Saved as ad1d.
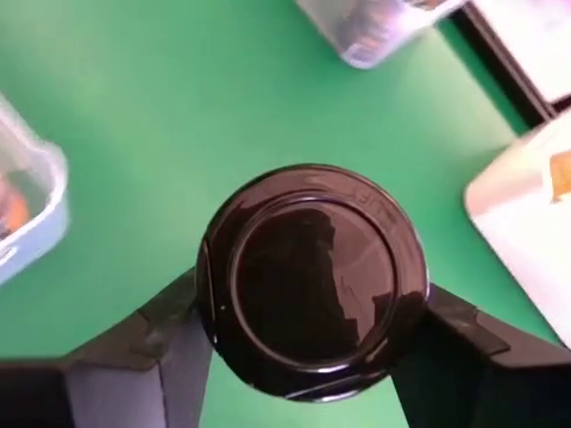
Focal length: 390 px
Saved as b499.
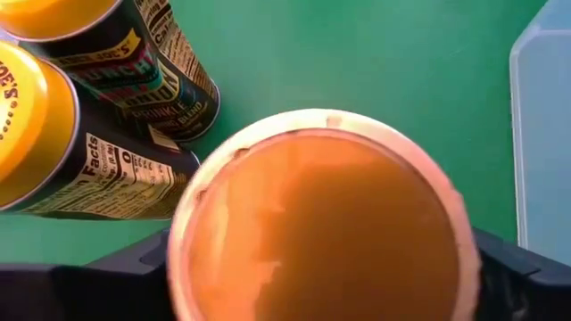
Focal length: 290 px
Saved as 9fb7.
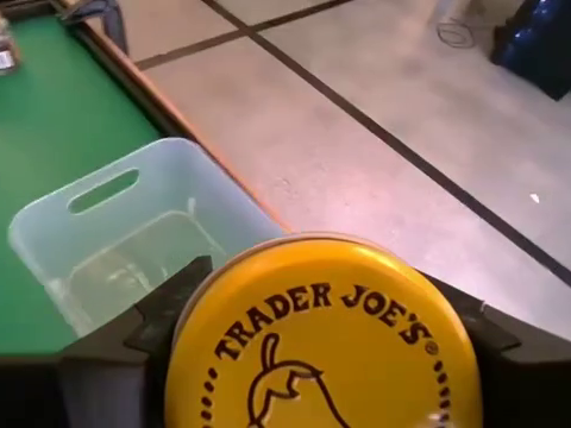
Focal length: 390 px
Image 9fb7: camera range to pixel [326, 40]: 2186 millimetres
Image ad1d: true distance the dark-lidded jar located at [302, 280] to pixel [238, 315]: 16 millimetres
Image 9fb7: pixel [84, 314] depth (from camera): 285 millimetres
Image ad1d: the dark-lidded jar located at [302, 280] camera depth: 82 millimetres
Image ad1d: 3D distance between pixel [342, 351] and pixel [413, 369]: 19 millimetres
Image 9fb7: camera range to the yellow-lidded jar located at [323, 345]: 58 millimetres
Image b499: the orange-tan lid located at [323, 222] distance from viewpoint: 65 millimetres
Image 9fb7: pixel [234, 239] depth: 333 millimetres
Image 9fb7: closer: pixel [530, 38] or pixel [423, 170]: pixel [423, 170]
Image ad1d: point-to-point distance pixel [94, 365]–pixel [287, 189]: 54 millimetres
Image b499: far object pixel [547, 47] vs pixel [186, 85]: pixel [547, 47]
